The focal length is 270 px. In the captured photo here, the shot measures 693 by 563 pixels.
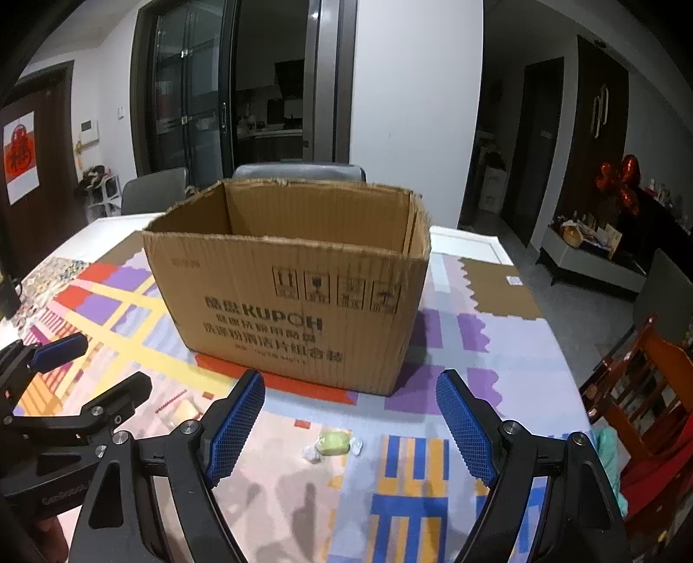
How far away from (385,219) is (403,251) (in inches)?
1.64

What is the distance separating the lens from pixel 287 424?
0.208 meters

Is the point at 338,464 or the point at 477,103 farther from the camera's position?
the point at 477,103

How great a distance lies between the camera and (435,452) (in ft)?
0.623

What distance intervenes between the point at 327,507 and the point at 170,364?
219 millimetres

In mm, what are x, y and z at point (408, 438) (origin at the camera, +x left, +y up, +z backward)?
(-49, -119, -201)

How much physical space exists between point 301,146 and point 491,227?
2368 millimetres

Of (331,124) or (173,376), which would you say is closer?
(173,376)

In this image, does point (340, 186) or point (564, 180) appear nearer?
point (340, 186)

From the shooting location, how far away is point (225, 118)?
3.738 ft

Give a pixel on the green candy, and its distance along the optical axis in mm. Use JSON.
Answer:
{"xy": [332, 442], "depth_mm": 190}

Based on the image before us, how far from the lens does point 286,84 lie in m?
2.534

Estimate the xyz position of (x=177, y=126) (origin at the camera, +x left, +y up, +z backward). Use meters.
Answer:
(1.116, 1.114, -1.188)

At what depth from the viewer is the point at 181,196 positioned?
70.2 centimetres

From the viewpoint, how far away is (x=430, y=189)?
118.5cm

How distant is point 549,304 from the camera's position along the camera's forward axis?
60.29 inches

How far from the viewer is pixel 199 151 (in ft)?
4.293

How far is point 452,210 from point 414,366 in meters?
1.181
